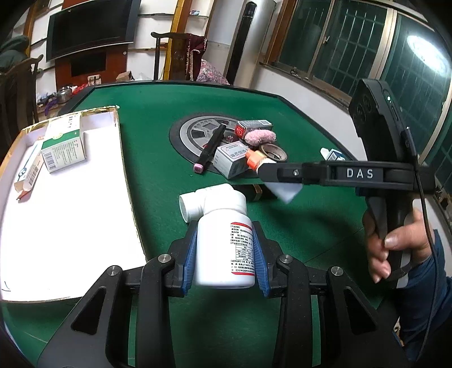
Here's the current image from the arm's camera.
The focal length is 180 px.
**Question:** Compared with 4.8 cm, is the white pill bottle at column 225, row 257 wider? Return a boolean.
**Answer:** false

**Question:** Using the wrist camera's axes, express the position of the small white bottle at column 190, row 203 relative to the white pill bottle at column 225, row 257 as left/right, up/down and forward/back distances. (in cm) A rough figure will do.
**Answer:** left by 3 cm, up by 2 cm, forward by 9 cm

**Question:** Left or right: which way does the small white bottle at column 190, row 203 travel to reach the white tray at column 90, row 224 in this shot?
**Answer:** left

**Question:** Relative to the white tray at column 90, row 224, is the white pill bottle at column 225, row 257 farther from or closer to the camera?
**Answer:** closer

